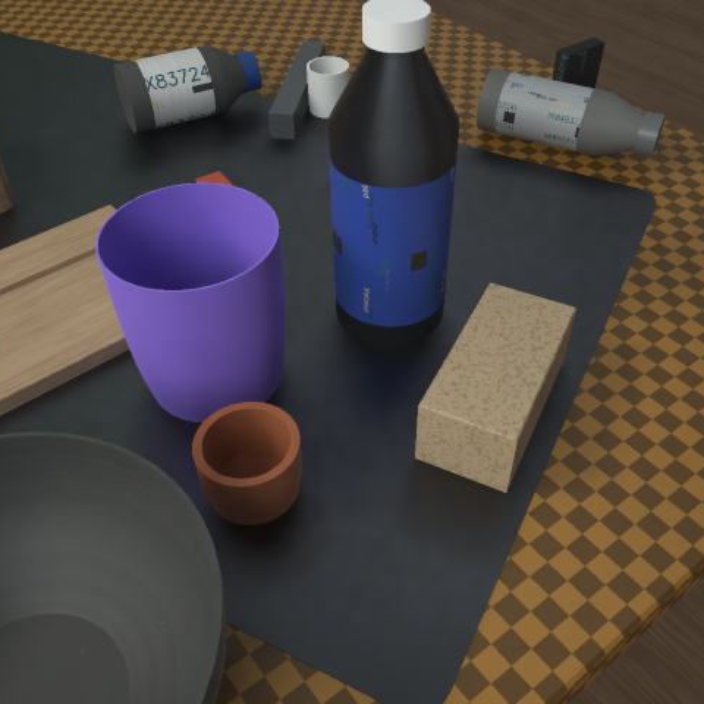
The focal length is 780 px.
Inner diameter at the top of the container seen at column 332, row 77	1.2 inches
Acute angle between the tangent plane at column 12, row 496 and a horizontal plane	64 deg
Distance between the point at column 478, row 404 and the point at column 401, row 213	3.9 inches
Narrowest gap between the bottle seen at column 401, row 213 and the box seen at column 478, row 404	1.0 inches
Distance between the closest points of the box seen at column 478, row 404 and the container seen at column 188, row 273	3.2 inches
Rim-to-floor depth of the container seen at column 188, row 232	3.6 inches
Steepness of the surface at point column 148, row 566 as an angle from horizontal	44 deg
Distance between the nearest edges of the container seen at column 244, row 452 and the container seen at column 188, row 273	0.6 inches
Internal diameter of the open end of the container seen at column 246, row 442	1.6 inches
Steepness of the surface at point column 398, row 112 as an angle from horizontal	61 deg
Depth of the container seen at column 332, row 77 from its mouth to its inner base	1.2 inches
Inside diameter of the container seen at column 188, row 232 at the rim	3.2 inches
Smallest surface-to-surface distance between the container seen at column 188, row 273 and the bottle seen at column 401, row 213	1.4 inches
